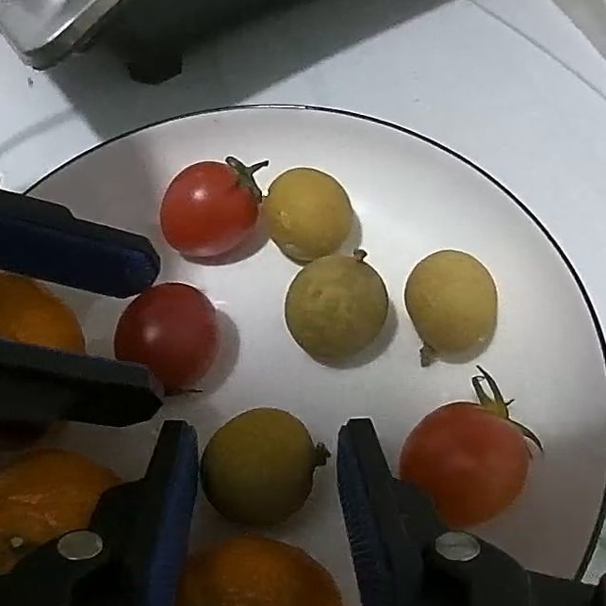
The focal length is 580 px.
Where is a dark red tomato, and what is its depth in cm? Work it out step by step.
Position in the image: (165, 333)
Edge pixels: (129, 303), (214, 363)
Size in the image = √((214 − 129)² + (363 − 303)²) = 104 px
Real size ≈ 2.5 cm
Distance = focal length × real size / size in the image = 580 × 2.5 / 104 = 13.9 cm
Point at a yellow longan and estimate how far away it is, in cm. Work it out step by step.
Position in the image: (260, 465)
Edge pixels: (215, 508), (307, 427)
Size in the image = √((307 − 215)² + (508 − 427)²) = 123 px
Real size ≈ 2.5 cm
Distance = focal length × real size / size in the image = 580 × 2.5 / 123 = 11.8 cm
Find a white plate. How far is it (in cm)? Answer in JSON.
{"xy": [547, 270], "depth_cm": 13.2}
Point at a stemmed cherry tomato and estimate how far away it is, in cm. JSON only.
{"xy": [466, 465], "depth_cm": 10.9}
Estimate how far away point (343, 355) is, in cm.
14.0
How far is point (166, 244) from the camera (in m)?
0.177
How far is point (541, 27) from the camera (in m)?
0.240
